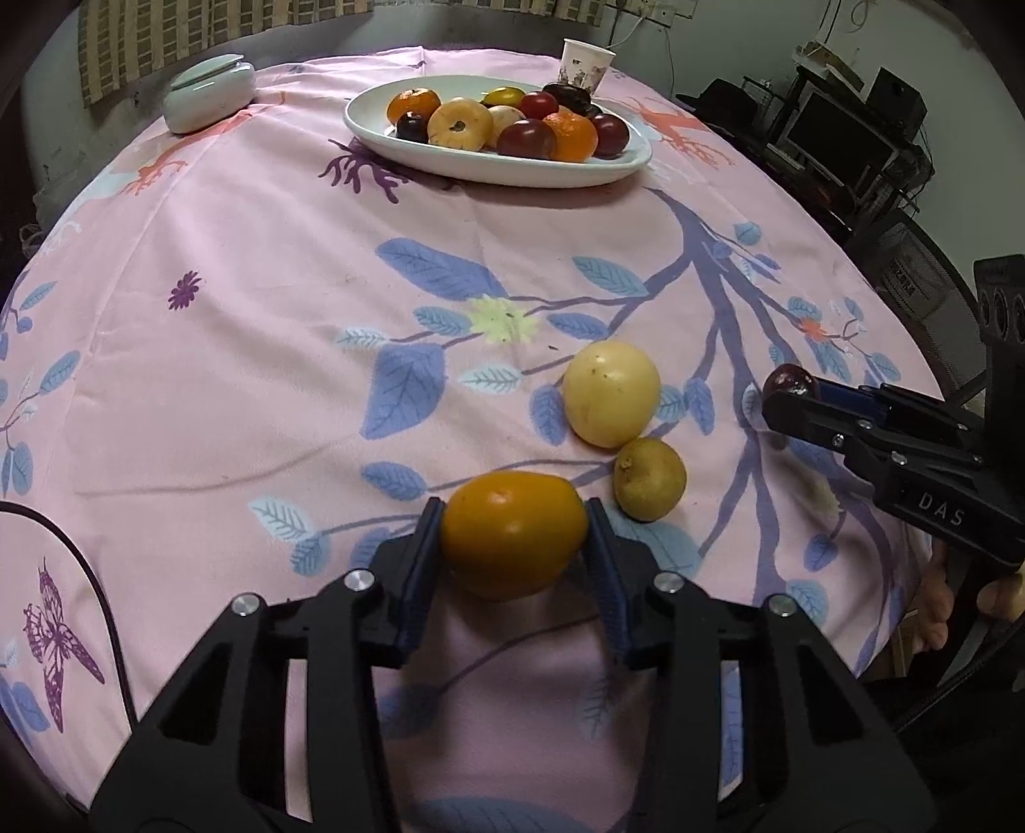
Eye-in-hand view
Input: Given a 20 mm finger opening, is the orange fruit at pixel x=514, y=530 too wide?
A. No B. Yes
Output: B. Yes
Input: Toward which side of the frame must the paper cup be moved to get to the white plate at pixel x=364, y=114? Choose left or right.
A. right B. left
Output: B. left
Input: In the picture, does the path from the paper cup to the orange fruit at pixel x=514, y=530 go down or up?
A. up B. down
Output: B. down
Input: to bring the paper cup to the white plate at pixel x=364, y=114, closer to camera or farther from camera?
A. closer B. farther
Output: A. closer
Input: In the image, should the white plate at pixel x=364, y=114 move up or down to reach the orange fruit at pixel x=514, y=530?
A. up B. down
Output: B. down
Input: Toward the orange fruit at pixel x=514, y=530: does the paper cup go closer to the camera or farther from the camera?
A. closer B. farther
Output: A. closer
